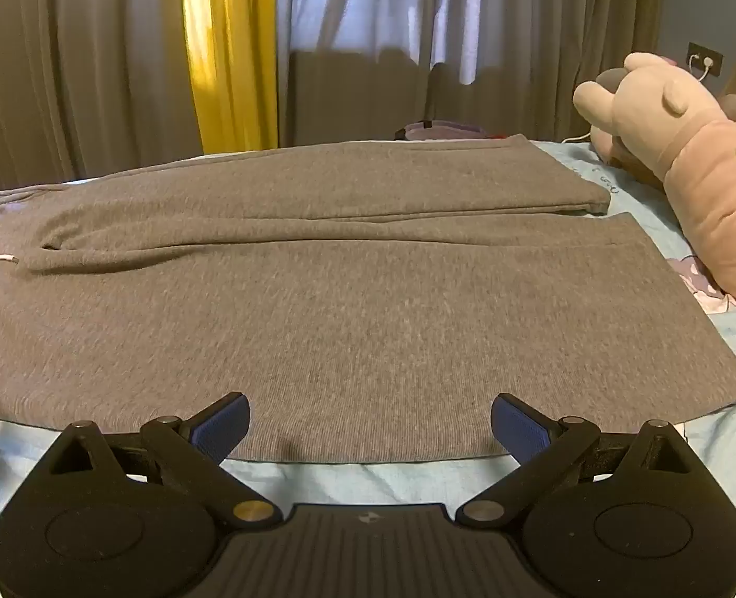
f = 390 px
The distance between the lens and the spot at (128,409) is 0.21 m.
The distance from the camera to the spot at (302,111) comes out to 1.15 m.
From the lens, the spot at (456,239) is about 0.35 m away.
